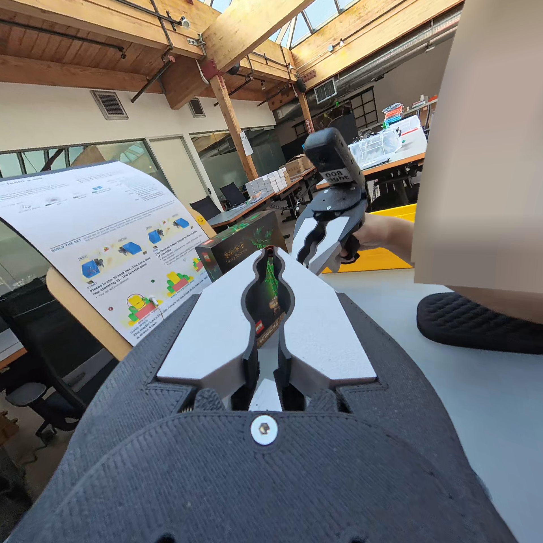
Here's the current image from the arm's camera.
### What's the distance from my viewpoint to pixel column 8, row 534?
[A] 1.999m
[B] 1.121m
[B] 1.121m

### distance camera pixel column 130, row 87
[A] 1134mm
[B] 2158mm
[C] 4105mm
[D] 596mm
[C] 4105mm

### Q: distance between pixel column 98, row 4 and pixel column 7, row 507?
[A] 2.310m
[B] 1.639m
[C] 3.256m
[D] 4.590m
[D] 4.590m

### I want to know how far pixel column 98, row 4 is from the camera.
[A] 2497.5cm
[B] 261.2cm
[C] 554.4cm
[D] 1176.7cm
[B] 261.2cm

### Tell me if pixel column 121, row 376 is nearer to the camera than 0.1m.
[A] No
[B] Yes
[B] Yes

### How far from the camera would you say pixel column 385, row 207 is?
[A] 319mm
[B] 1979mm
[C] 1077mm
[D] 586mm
[B] 1979mm

